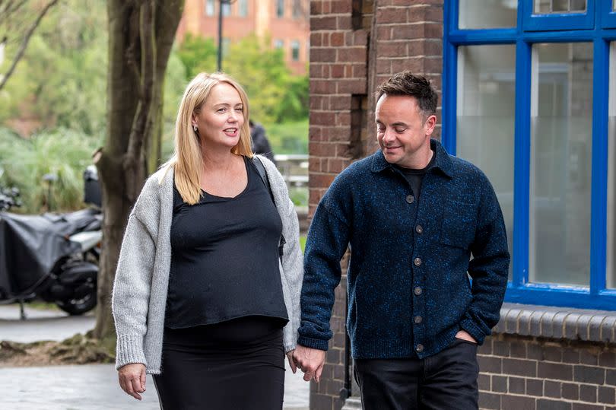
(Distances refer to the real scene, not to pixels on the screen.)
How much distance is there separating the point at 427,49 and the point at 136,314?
10.6 ft

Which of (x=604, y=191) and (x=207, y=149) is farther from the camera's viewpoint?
(x=604, y=191)

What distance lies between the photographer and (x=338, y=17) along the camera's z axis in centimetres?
767

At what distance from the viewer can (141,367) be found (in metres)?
4.49

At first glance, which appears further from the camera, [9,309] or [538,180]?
[9,309]

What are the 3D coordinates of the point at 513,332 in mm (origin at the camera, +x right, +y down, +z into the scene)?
(1154, 716, 6730)

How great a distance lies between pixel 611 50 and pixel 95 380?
505 cm

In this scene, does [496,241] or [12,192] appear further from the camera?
[12,192]

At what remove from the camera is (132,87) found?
1094cm

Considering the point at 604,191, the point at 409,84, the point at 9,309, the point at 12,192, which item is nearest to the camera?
the point at 409,84

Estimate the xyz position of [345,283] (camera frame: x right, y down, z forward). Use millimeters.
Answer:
(232, 482, 7391)

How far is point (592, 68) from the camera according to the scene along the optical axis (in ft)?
22.2

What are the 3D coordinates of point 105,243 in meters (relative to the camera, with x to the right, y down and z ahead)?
(-1.88, 0.35, 11.11)

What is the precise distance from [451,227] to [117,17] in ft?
23.1

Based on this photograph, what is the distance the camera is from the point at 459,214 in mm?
4445

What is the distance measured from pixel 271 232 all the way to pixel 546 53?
9.69 feet

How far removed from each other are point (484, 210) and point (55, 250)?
9170 millimetres

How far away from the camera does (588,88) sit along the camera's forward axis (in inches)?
268

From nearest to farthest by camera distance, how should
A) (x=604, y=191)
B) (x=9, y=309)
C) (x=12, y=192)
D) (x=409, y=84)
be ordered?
(x=409, y=84)
(x=604, y=191)
(x=9, y=309)
(x=12, y=192)

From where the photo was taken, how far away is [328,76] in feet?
25.4

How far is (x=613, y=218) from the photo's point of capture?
6742 millimetres

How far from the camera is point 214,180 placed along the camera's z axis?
4.64 meters

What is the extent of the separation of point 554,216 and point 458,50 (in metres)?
1.16
